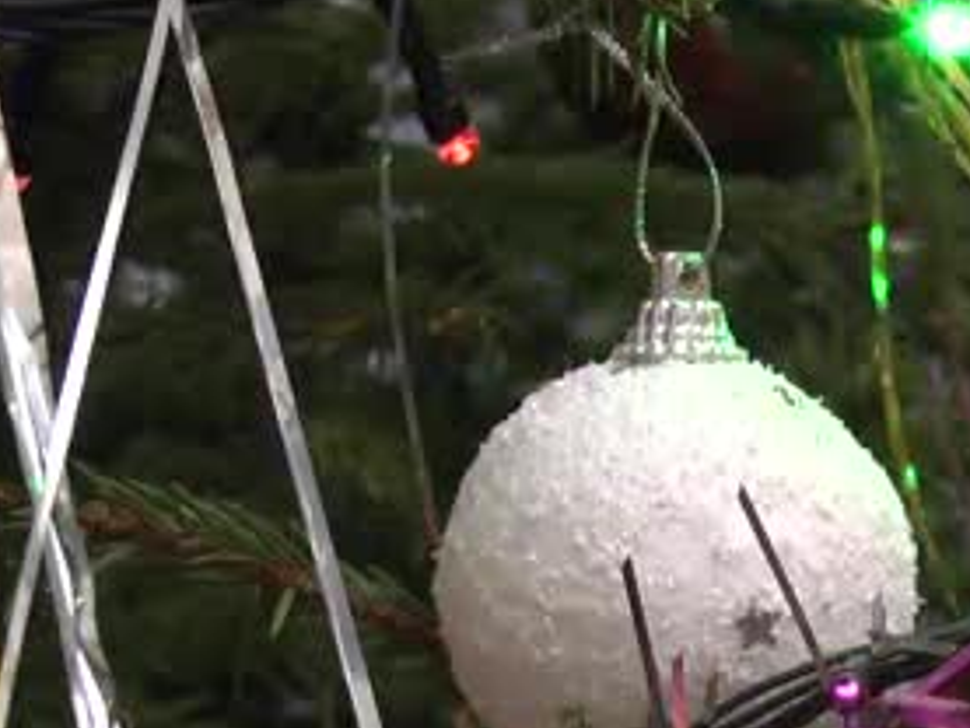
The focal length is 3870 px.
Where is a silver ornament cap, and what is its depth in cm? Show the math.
Position in the image: (681, 320)
Edge pixels: (653, 365), (705, 267)
Size in the image = √((705 − 653)² + (365 − 267)²) = 111 px
Physical size ≈ 1.5 cm
Distance from the camera = focal length × physical size ÷ size in the image = 3870 × 1.5 ÷ 111 = 52.3 cm
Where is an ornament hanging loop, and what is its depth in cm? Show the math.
Position in the image: (646, 145)
Edge pixels: (597, 26), (705, 260)
Size in the image = √((705 − 597)² + (260 − 26)²) = 258 px
Physical size ≈ 3.3 cm
Distance from the camera = focal length × physical size ÷ size in the image = 3870 × 3.3 ÷ 258 = 49.5 cm
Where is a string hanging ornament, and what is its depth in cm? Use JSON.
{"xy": [660, 519], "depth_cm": 48.0}
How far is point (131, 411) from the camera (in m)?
0.667
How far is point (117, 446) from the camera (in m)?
0.672
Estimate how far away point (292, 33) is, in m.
0.678
